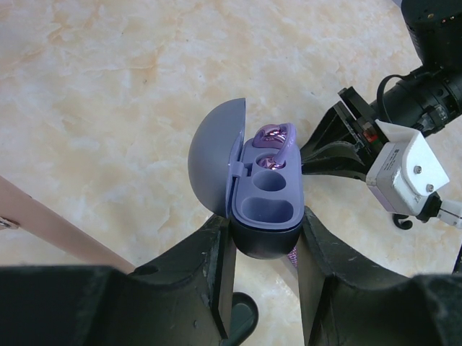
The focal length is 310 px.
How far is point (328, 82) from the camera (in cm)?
46.3
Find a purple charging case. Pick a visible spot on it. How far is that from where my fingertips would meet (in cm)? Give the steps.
Where the fingertips would meet: pixel (264, 213), depth ~ 14.9 cm
Purple charging case: pixel (250, 194), depth ~ 11.5 cm
Forward = object depth - fingertip depth = 11.5 - 14.9 = -3.4 cm
Right of the fingertips ~ -0.5 cm
Down from the fingertips ~ -1.1 cm
Straight-line distance = sqrt(forward**2 + right**2 + down**2) = sqrt((-3.4)**2 + (-0.5)**2 + (-1.1)**2) = 3.6 cm
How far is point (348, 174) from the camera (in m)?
0.32
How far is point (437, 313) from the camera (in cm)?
3.1
